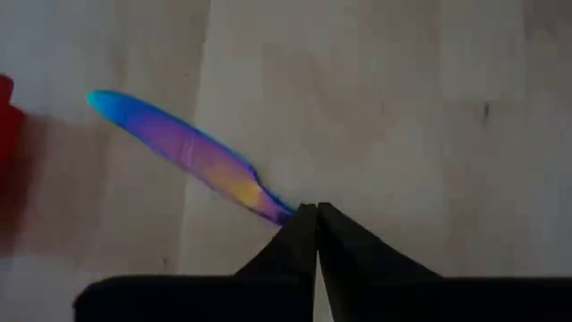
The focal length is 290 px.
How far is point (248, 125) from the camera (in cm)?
15.1
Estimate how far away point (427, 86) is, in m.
0.150
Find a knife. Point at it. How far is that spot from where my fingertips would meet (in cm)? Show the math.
Where the fingertips would meet: pixel (315, 214), depth ≈ 11.0 cm
Knife: pixel (193, 154), depth ≈ 14.3 cm
Forward = object depth − fingertip depth = 14.3 − 11.0 = 3.3 cm
Right of the fingertips ≈ -5.7 cm
Down from the fingertips ≈ -2.4 cm
Straight-line distance = √(forward² + right² + down²) = √(3.3² + (-5.7)² + (-2.4)²) = 7.0 cm
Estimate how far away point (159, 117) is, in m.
0.148
